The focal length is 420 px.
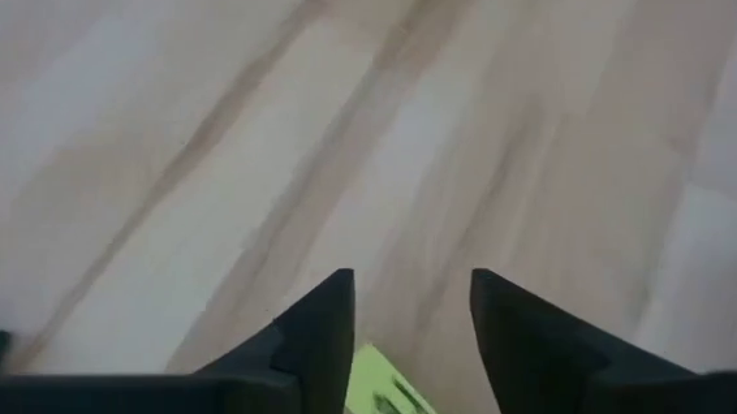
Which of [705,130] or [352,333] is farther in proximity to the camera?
[705,130]

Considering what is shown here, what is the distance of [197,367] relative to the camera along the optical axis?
141mm

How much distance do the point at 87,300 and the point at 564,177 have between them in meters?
0.184

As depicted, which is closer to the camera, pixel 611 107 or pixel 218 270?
pixel 218 270

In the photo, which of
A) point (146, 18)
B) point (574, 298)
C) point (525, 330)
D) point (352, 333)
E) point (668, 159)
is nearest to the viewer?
point (525, 330)

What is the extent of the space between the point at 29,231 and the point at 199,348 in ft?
0.271

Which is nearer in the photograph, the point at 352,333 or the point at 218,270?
the point at 352,333

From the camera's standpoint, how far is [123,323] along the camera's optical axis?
14.7 cm

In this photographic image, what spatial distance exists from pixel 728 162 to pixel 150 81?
24.5cm

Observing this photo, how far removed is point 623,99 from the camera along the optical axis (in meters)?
0.180

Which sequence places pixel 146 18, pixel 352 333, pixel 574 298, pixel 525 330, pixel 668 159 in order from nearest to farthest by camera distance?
pixel 525 330
pixel 352 333
pixel 574 298
pixel 668 159
pixel 146 18

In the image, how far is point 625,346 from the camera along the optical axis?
6.4 centimetres

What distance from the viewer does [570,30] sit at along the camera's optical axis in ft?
0.638

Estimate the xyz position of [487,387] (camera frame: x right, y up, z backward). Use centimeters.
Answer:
(3.9, -6.0, -13.7)

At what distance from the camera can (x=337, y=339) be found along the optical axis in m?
0.082

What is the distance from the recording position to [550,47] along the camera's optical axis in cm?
19.1

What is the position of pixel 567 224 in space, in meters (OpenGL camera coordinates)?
(0.075, -0.007, -0.158)

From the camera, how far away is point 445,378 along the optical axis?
0.139 metres

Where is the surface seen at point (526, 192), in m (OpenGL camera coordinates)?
(0.062, 0.006, -0.164)

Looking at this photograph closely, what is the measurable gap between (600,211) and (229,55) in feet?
0.556

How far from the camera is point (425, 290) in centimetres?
15.0

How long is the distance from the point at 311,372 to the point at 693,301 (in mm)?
150

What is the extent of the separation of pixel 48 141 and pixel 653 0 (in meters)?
0.280
